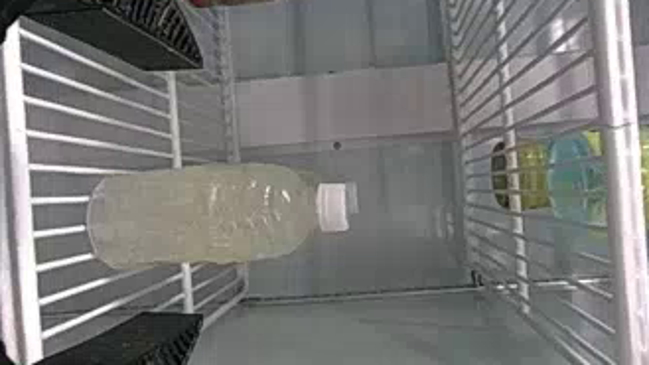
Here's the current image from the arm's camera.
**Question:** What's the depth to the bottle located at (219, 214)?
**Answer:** Maybe 249 millimetres.

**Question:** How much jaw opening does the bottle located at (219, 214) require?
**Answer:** 60 millimetres, roughly.

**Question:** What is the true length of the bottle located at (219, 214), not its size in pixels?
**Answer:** Maybe 158 millimetres.

